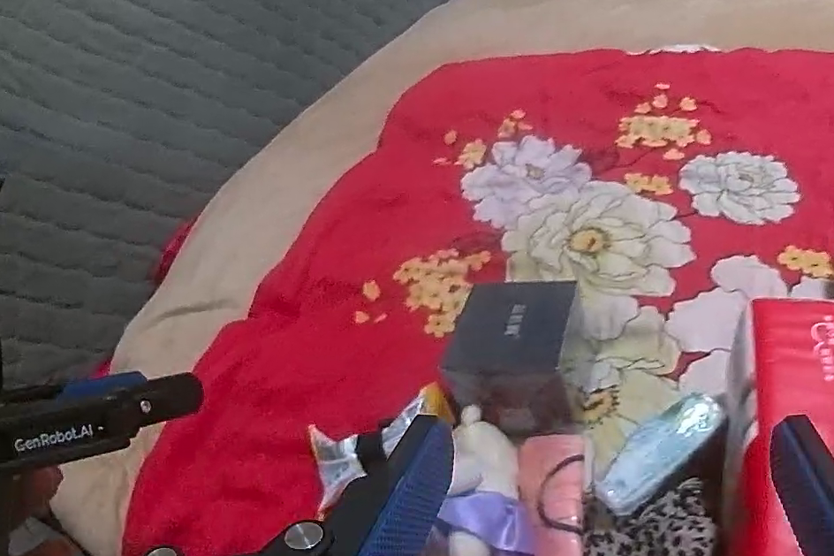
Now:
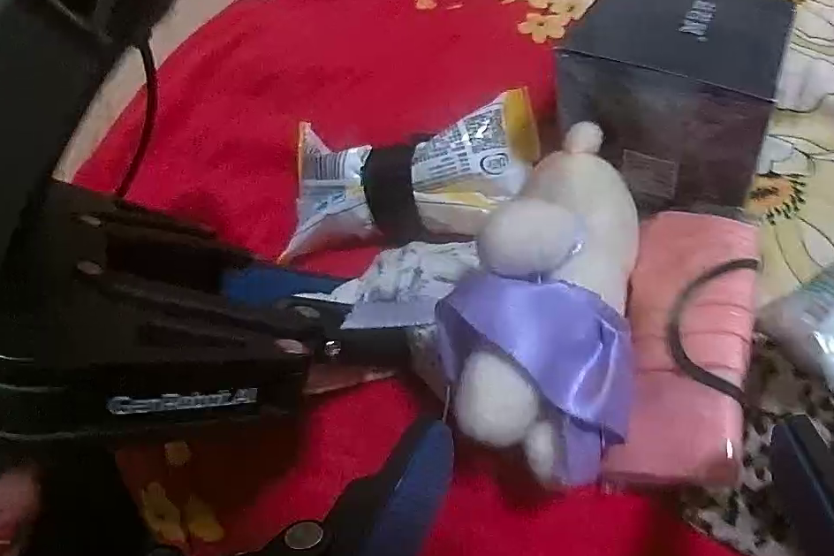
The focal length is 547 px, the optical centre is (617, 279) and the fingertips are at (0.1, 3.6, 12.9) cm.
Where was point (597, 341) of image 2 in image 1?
[507, 514]
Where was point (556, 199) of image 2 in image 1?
[466, 451]
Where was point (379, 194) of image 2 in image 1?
[367, 461]
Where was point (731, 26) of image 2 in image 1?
[535, 319]
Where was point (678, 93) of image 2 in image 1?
[510, 375]
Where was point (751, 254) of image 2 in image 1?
[578, 451]
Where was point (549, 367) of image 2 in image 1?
[488, 531]
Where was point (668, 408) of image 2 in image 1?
[548, 542]
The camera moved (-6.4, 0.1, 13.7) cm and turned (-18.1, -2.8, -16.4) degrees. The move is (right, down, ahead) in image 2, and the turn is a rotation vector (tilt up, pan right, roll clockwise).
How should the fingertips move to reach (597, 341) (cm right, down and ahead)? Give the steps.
Match in image 1: (507, 514)
Lens distortion: too large to triangulate
Depth by eye ≈ 12.6 cm
Right of the camera = (x − centre x) × depth ÷ focal length = (597 − 617) × 12.6 ÷ 547 = -0.5 cm
Down from the camera = (y − centre y) × depth ÷ focal length = (341 − 279) × 12.6 ÷ 547 = 1.4 cm
Offset = (right, down, depth) − fingertips = (-0.5, 1.4, 12.6) − (0.1, 3.6, 12.9) = (-0.6, -2.2, -0.3) cm
Between the fingers? no
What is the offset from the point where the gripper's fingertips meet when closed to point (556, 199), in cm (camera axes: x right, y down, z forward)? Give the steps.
Match in image 1: (466, 451)
Lens distortion: too large to triangulate
Depth by eye ≈ 14.6 cm
Right of the camera = (x − centre x) × depth ÷ focal length = (556 − 617) × 14.6 ÷ 547 = -1.6 cm
Down from the camera = (y − centre y) × depth ÷ focal length = (199 − 279) × 14.6 ÷ 547 = -2.1 cm
Offset = (right, down, depth) − fingertips = (-1.6, -2.1, 14.6) − (0.1, 3.6, 12.9) = (-1.7, -5.7, 1.7) cm
Between the fingers? no
